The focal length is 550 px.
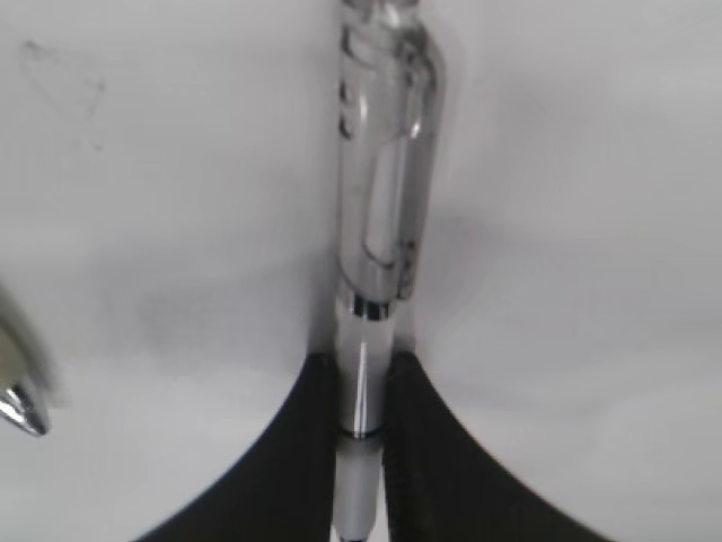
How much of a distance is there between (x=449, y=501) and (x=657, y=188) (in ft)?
0.210

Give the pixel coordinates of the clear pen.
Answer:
(378, 226)

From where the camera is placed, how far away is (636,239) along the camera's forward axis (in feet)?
0.333

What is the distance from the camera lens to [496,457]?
0.441ft

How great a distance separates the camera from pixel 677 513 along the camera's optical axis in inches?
5.97

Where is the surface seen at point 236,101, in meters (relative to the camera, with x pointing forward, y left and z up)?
(0.084, 0.019, 0.022)

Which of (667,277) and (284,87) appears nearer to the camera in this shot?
(284,87)

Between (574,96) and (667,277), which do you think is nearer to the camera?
(574,96)

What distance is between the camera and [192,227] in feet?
0.312

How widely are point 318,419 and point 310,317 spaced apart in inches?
0.93

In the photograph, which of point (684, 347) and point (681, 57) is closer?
point (681, 57)

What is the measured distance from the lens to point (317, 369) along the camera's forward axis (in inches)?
4.15

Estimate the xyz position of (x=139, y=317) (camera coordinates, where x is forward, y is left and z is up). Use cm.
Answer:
(10.5, 4.2, -1.3)

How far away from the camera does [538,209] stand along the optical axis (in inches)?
3.81

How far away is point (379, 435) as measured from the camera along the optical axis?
0.119 metres

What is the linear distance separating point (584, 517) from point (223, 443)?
99 mm

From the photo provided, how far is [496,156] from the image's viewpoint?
0.091 meters

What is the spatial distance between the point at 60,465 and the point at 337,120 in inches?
4.10
